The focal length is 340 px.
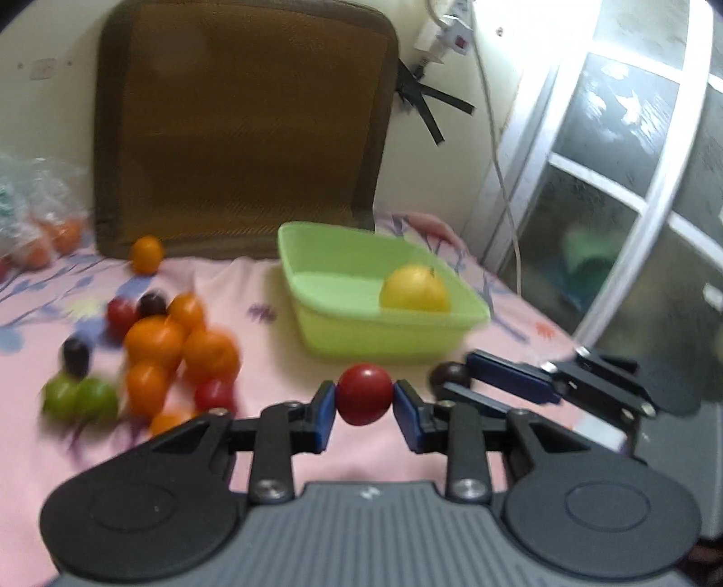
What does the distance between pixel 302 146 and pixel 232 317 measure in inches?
9.66

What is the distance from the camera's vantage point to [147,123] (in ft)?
0.865

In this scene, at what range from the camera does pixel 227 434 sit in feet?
0.272

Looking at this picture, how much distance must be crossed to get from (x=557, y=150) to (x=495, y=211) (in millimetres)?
182

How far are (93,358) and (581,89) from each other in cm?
78.5

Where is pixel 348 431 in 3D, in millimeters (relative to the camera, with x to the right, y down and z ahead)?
(-13, 74, 195)

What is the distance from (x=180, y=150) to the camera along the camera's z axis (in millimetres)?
303

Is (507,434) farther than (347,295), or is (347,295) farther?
(347,295)

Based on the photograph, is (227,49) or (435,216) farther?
(435,216)

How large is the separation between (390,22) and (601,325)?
1.782 ft

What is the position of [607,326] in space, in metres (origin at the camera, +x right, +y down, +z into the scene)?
(0.388, 0.028, 0.446)

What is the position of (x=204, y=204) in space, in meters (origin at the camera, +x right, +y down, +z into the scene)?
(-0.197, -0.125, 0.353)

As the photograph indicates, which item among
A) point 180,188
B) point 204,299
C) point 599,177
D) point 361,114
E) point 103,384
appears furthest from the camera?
point 599,177

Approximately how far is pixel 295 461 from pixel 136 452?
11.4 cm

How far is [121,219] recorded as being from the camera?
0.305 m

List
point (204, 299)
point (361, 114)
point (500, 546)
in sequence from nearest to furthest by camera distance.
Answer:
point (500, 546) < point (204, 299) < point (361, 114)

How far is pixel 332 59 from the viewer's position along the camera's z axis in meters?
0.321

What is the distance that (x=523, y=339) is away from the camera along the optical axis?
36.7 centimetres

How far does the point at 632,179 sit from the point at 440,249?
14.75 inches

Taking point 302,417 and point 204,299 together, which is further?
point 204,299

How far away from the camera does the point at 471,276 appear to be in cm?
51.0

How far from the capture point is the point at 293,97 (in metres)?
0.332

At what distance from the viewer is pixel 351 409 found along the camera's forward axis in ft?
0.440
